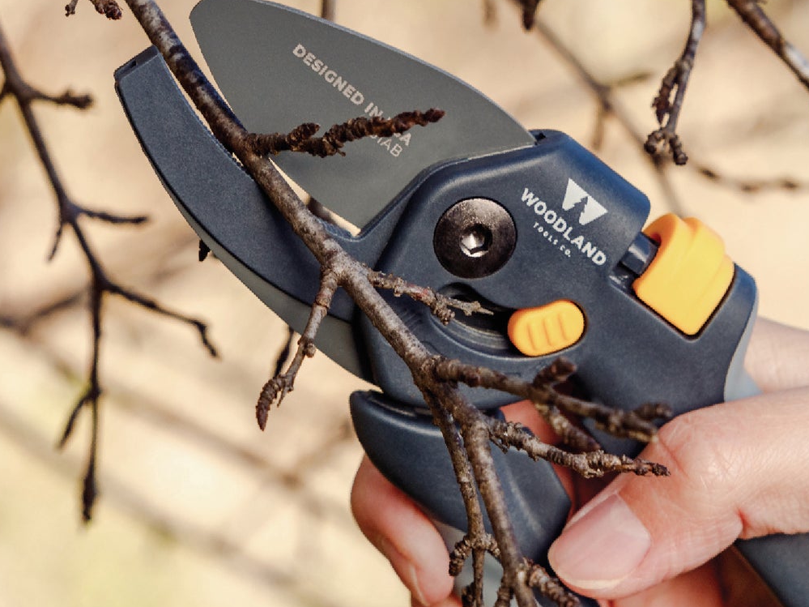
Operator: How far apart, point to point, are the orange lever at pixel (x=685, y=272) and the pivot bolt at pixel (x=474, y=238)? Use centimeters. Leave out the unit.
Robot: 4.1
Operator: How far back from the lens is the pivot bolt? Use centimeters. Leave out the unit.
Robot: 24.8
Operator: In this photo, does the orange lever at pixel (x=685, y=272) lie less than 12 cm from the point the shot was taken from? Reply YES or NO.
Robot: NO
Operator: I'd like to know the distance between the spot at (x=453, y=198) and the spot at (x=407, y=554). Use centimeters. Leave out the unit.
Robot: 8.5
Operator: What's the camera depth reading for the spot at (x=453, y=198)? Use centimeters. Leave out the unit.
Robot: 24.4
